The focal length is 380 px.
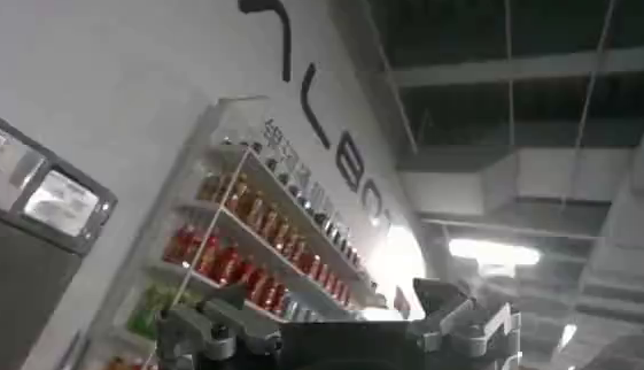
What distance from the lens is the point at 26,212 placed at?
0.599 m

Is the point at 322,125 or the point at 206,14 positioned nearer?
the point at 206,14

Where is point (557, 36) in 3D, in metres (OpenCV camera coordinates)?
(1.892, -1.192, 3.106)

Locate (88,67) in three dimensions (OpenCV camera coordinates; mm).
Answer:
(-947, -477, 1531)

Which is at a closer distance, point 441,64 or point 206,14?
point 206,14

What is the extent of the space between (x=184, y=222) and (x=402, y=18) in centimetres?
334.9

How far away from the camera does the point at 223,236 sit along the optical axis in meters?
1.957

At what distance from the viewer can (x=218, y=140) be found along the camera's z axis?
2.022m

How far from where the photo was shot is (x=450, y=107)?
4541 mm

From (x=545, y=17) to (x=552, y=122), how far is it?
1.327 metres

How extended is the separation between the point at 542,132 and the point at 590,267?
2.246m

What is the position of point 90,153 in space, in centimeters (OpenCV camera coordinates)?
(-95.9, -13.0, 154.9)

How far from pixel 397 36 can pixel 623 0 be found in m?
1.863

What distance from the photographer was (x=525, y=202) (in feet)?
16.926

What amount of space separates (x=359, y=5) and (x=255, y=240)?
260.8cm

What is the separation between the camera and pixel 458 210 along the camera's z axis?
202.70 inches

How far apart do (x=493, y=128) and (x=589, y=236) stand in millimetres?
1769

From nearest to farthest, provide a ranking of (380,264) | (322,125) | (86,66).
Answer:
(86,66) → (322,125) → (380,264)

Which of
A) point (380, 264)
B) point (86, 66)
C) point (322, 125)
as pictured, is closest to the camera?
point (86, 66)

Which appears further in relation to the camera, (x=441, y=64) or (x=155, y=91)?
(x=441, y=64)

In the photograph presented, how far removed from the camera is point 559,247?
5.265m

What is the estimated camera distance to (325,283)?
2.691 meters

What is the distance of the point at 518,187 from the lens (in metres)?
4.833
